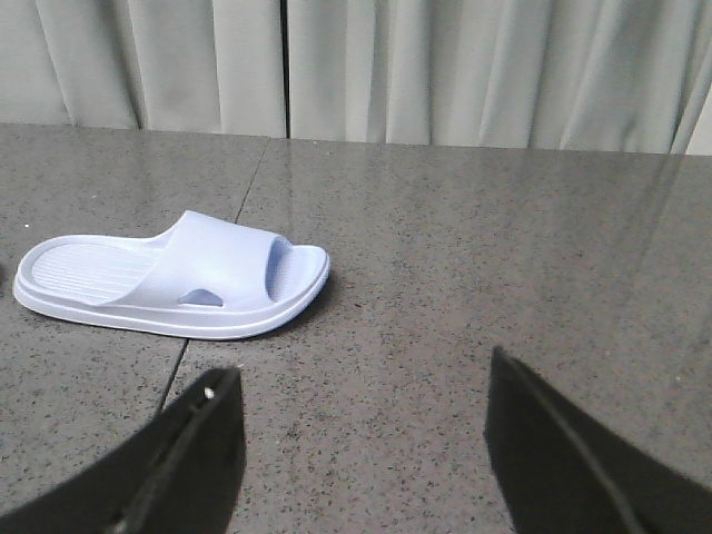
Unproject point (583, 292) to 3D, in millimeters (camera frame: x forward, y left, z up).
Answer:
(472, -197, -32)

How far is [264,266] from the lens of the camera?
16.48 inches

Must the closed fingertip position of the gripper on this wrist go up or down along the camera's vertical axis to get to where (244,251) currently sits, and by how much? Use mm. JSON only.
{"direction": "up", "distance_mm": 34}

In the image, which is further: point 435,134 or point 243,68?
point 435,134

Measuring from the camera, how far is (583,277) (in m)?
0.49

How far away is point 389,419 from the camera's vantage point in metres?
0.35

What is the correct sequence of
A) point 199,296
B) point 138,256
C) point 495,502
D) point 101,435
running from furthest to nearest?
1. point 138,256
2. point 199,296
3. point 101,435
4. point 495,502

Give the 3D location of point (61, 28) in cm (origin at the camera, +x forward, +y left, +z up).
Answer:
(66.4, 34.9, 27.1)

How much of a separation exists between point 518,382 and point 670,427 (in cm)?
31.8

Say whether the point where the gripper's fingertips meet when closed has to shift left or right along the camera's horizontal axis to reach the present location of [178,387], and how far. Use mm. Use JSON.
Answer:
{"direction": "left", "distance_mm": 118}

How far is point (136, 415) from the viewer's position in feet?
1.13

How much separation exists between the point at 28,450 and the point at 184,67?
0.52 metres

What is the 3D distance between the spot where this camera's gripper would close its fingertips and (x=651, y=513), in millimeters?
62

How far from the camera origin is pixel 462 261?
503 millimetres

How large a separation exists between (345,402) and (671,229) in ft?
1.36

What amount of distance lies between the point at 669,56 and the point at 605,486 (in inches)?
29.63

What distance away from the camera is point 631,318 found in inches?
17.44

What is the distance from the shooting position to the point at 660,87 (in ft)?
2.29

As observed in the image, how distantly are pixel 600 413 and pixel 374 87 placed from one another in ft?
1.61

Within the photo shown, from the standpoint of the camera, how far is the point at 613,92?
70.7cm

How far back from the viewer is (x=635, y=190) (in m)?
0.65

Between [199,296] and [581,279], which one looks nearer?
[199,296]

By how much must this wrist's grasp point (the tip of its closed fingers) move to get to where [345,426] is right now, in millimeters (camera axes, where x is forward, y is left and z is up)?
(226, 8, -75)

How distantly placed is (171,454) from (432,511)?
0.832ft

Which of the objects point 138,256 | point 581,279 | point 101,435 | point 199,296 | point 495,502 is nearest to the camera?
point 495,502

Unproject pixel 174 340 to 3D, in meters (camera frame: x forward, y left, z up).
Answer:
(0.403, 0.131, -0.064)

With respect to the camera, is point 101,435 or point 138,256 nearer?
point 101,435
